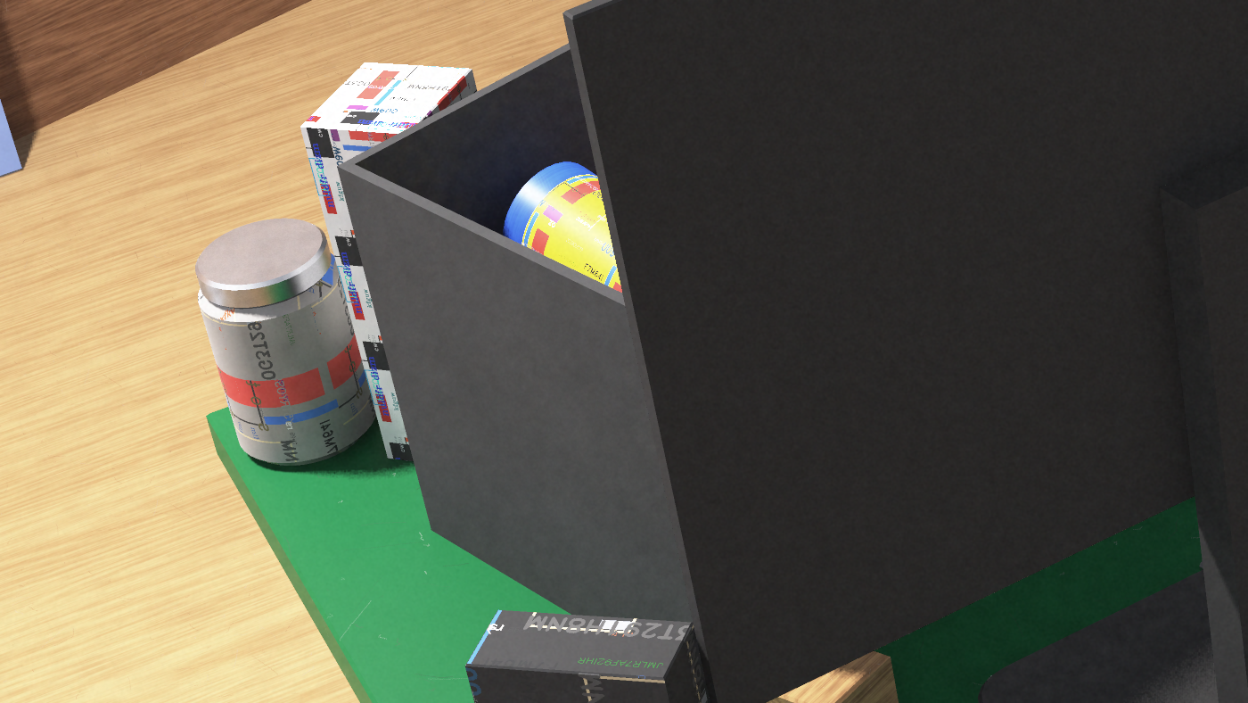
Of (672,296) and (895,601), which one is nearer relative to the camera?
(672,296)

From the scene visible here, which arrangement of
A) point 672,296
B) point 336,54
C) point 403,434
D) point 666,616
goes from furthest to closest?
point 336,54, point 403,434, point 666,616, point 672,296

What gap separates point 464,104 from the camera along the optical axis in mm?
1686

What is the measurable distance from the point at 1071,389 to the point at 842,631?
0.14 meters

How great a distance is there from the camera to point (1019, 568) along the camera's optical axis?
1426 mm

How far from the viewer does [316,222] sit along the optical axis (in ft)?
12.38

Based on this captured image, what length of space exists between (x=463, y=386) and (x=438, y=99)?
16.1 centimetres

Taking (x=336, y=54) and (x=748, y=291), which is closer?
(x=748, y=291)

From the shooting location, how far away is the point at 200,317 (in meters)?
3.64

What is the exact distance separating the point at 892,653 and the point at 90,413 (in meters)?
2.02

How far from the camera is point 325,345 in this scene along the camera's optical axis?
5.945 ft

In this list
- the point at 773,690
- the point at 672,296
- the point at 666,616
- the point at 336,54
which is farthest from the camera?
the point at 336,54

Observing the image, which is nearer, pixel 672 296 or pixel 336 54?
pixel 672 296

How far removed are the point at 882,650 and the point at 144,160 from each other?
2.50 meters

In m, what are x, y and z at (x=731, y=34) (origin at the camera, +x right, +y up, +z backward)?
(0.040, 0.117, -1.250)

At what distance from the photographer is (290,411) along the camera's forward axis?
5.974 feet

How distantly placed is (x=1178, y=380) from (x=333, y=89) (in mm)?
2706

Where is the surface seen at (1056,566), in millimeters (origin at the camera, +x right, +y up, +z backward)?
(210, -105, -1642)

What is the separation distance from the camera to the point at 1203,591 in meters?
1.59

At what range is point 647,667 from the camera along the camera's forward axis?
1.35m

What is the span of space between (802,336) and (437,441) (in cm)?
42.6

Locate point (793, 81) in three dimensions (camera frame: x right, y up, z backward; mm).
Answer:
(64, 101, -1271)

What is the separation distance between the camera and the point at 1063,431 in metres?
1.41
